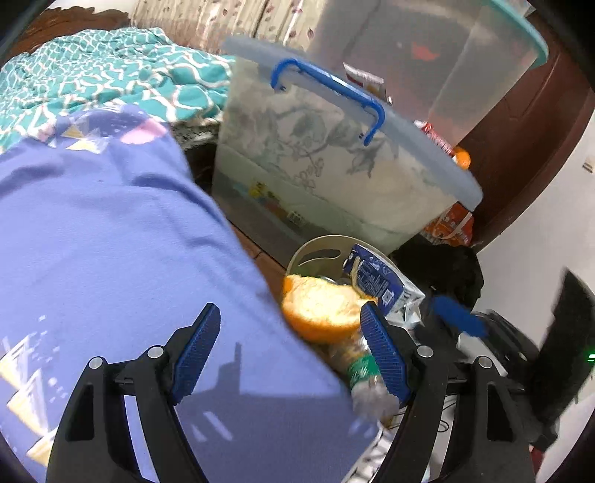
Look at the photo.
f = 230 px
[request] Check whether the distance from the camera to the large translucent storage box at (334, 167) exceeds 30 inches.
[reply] no
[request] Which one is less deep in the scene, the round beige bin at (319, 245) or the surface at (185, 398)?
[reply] the surface at (185, 398)
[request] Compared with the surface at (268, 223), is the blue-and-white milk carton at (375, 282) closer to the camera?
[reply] yes
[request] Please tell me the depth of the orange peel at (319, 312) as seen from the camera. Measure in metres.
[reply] 0.18 metres
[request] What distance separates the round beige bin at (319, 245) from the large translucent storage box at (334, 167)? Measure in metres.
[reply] 0.11 metres
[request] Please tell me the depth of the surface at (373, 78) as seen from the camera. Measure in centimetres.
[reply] 20 centimetres
